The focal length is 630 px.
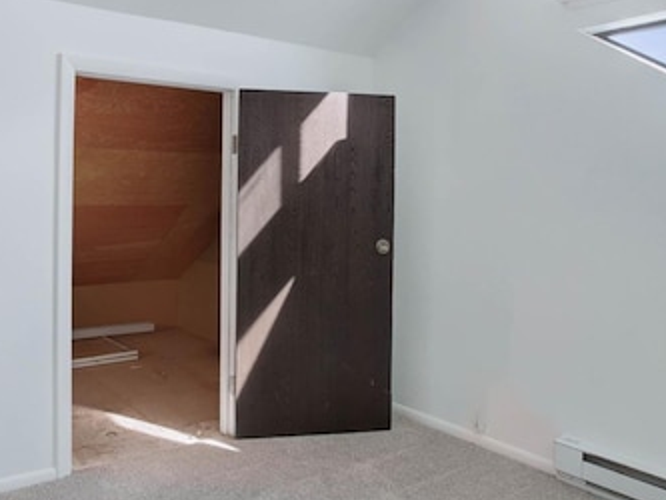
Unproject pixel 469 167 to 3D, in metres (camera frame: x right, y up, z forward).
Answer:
(0.66, 0.42, 3.16)

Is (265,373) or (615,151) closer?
(615,151)

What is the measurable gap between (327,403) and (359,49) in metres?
1.93

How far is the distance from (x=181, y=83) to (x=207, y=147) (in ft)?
4.91

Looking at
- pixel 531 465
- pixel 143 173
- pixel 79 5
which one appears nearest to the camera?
pixel 79 5

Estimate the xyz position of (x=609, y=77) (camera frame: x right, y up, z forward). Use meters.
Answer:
(1.11, 0.71, 2.62)

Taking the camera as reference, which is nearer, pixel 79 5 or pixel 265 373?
pixel 79 5

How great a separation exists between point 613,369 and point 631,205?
0.66 meters

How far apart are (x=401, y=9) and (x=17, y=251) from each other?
7.47 ft

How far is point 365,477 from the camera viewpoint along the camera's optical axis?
2763 mm

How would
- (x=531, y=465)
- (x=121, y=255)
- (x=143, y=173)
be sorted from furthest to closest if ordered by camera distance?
(x=121, y=255) > (x=143, y=173) > (x=531, y=465)

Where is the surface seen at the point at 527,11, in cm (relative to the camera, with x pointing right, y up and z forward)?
(87, 109, 287)

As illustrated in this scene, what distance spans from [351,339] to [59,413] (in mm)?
1428

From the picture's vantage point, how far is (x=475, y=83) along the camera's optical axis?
10.2 ft

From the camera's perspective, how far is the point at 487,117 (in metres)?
3.06

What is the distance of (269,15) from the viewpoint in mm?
3008

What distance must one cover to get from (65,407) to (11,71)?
4.59 feet

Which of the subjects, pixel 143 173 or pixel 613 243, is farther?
pixel 143 173

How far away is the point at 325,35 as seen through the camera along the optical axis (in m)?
3.31

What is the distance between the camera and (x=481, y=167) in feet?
10.2

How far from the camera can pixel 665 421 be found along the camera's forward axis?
258 cm

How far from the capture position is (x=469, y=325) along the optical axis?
3225 mm

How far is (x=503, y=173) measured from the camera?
3019mm
